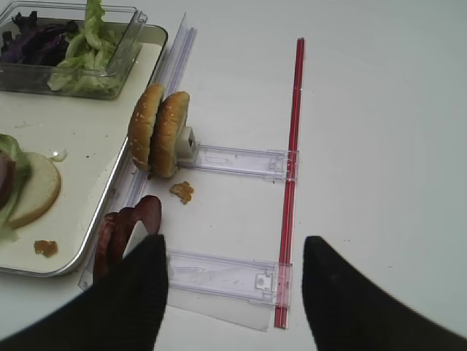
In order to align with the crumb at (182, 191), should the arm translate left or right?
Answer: left
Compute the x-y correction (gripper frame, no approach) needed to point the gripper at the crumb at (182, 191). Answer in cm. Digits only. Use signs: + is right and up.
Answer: -6, -9
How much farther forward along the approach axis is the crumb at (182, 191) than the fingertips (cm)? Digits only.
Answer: 25
